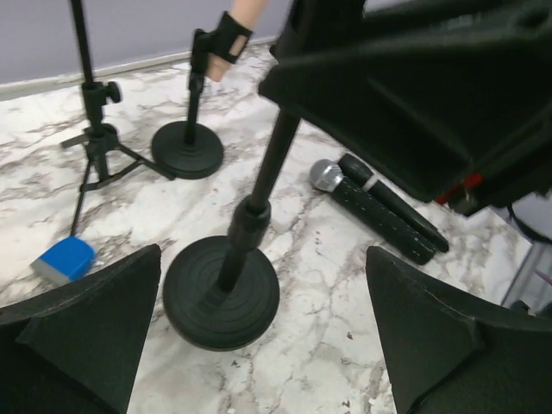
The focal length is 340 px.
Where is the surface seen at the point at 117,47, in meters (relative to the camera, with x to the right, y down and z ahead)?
(-0.285, -0.289, 0.592)

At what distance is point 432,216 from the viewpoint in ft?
2.030

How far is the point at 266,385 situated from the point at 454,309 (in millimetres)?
345

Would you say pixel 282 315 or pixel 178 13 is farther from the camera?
pixel 178 13

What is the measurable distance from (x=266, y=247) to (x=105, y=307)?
1.238 ft

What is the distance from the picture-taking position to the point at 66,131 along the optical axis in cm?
48.8

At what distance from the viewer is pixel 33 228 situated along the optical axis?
394 millimetres

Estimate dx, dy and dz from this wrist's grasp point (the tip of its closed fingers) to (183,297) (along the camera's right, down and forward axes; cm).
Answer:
(-8.1, 6.0, 15.9)

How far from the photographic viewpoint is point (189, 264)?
12.97 inches

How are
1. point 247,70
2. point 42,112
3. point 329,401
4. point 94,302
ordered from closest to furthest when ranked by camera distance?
point 94,302
point 329,401
point 42,112
point 247,70

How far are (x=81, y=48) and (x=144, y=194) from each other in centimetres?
20.8

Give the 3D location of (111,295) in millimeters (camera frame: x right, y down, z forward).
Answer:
(-52, 26, 104)

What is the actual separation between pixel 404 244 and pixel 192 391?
0.365 m

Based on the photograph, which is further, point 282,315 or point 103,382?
point 282,315

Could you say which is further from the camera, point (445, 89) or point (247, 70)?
point (247, 70)

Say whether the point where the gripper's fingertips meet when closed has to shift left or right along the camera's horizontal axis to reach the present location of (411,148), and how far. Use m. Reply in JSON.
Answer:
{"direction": "right", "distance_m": 0.057}

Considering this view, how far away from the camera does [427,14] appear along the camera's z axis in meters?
0.124

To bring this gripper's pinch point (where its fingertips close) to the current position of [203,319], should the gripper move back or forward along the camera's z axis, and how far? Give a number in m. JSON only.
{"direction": "forward", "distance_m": 0.152}

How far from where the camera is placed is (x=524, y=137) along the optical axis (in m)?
0.113

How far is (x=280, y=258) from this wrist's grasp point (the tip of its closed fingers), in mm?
327

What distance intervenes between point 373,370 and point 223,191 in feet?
1.040

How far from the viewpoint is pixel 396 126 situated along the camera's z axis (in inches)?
4.83

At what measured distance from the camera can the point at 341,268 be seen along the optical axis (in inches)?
19.36

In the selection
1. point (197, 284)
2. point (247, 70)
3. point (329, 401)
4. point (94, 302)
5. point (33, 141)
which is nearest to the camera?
point (94, 302)

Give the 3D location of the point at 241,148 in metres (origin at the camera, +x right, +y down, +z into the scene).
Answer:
(-0.064, -0.105, 0.572)

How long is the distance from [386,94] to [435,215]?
0.567m

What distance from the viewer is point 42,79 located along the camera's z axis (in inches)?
21.08
